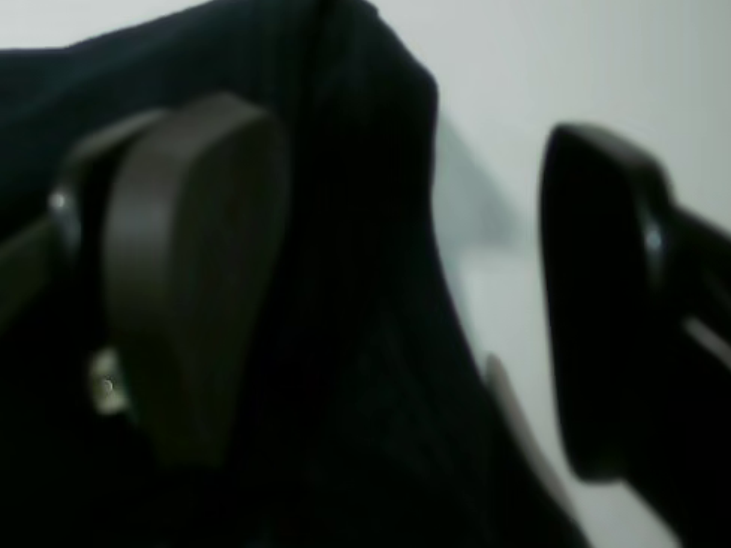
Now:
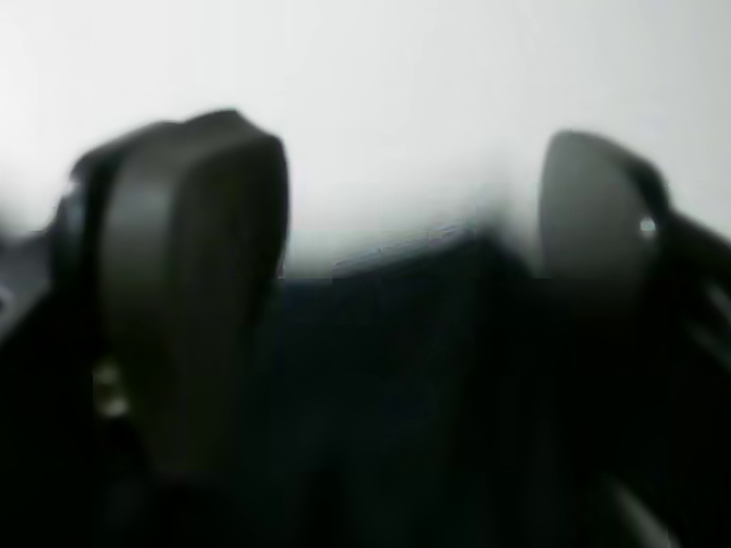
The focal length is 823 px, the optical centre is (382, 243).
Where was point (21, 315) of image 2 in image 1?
on the gripper
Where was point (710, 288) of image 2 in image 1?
on the gripper
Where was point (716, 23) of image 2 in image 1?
out of view
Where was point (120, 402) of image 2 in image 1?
on the gripper
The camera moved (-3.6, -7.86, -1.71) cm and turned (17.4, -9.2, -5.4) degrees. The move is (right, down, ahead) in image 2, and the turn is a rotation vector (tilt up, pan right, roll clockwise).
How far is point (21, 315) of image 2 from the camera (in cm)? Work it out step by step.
Match in image 1: it moves with the camera, so can't triangulate
Depth ≈ 7.5 cm
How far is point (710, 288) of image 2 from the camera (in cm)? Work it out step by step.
Match in image 1: it moves with the camera, so can't triangulate
Depth ≈ 7.8 cm
